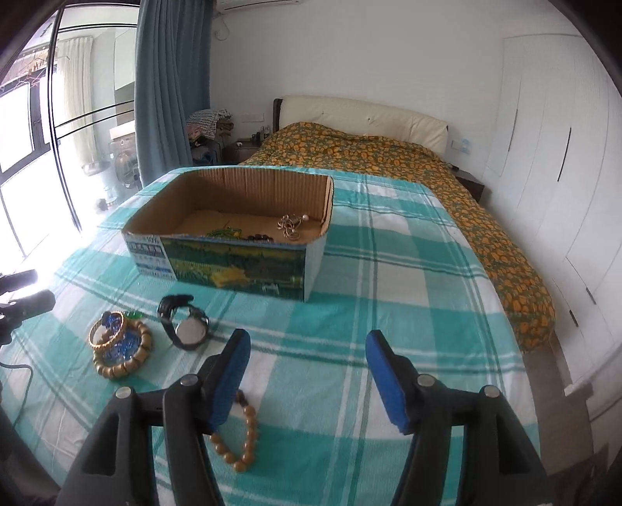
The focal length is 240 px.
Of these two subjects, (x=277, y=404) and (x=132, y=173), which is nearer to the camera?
(x=277, y=404)

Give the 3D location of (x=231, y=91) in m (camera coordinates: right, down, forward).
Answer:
(-0.812, -1.917, 1.955)

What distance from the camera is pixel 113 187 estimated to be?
196.9 cm

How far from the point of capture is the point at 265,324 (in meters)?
0.265

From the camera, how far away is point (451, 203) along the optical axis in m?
1.262

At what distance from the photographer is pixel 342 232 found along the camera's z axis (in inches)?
16.28

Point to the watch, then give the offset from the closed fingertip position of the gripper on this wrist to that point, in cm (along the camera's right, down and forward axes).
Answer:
[186, 323], offset (-13.9, 2.5, 11.6)

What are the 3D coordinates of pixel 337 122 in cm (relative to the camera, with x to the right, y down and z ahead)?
(28.5, -136.0, 190.9)

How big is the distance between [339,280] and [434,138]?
7.663 feet

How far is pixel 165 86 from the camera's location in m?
1.173

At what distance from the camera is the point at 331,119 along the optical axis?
75.02 inches

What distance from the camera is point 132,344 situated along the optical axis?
0.218 metres

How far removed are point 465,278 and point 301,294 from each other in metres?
0.270

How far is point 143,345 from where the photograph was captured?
0.213 metres

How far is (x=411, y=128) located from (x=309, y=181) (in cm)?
212.3

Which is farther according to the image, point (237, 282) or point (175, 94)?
point (175, 94)

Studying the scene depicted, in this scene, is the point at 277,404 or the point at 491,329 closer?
the point at 277,404

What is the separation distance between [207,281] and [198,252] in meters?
0.050

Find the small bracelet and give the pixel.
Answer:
(243,440)

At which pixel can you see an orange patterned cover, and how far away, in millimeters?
(388, 155), 1793 millimeters

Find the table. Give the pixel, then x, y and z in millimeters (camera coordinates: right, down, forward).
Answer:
(388,311), at (103, 53, 284)
